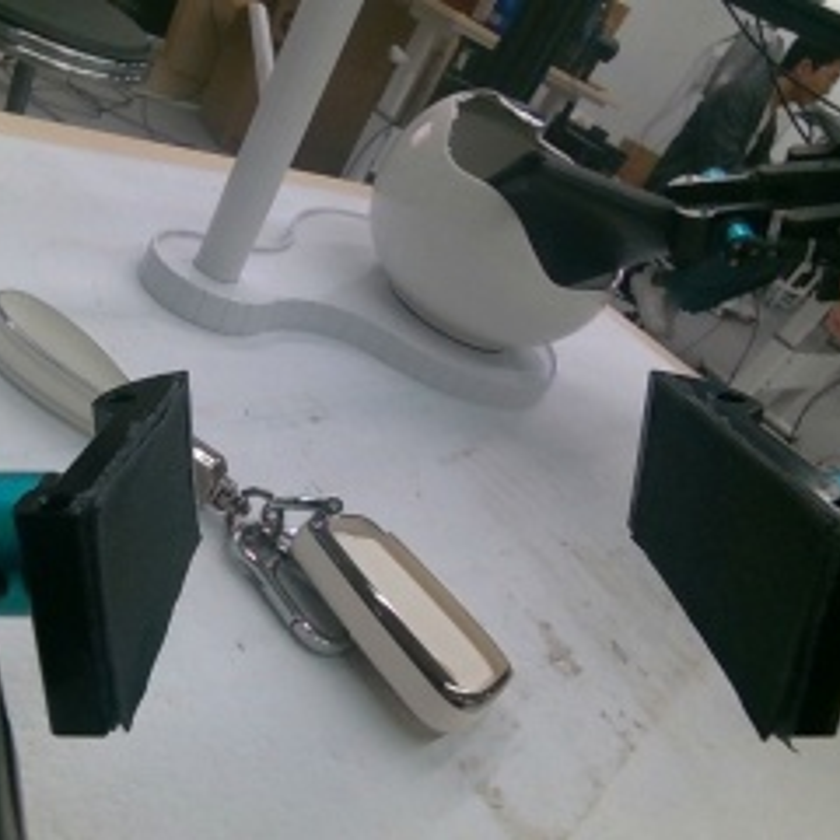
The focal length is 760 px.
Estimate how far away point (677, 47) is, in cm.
358.5
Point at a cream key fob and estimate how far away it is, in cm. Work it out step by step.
Position in the image: (435, 656)
Endpoints: (314, 520), (481, 708)
Size in the image = √((481 - 314)² + (708 - 520)²) = 251 px
True size ≈ 6.5 cm
Distance = focal length · true size / size in the image = 760 · 6.5 / 251 = 19.7 cm
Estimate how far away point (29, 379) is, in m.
0.218
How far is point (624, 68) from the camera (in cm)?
363.7
